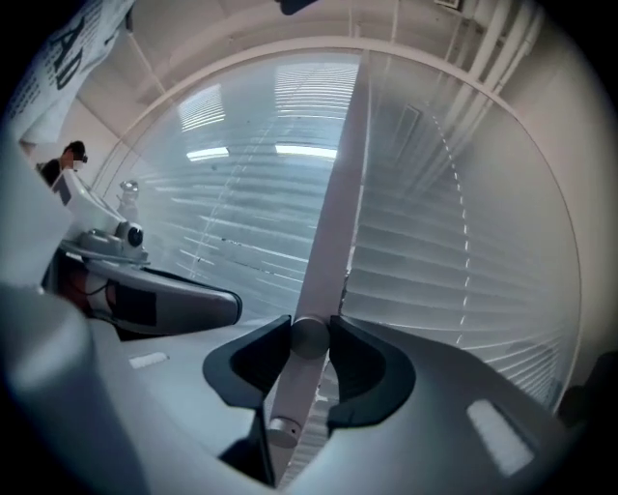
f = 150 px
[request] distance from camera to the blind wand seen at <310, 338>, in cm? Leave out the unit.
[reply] 9.2
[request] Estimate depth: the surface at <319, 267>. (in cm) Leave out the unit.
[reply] 10.7
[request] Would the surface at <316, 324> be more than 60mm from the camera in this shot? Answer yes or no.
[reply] Yes.
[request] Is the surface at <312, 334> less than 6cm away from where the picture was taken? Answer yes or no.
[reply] No.
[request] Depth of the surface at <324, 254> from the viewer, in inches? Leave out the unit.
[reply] 4.3
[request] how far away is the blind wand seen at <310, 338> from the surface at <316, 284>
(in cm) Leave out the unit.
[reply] 3.9
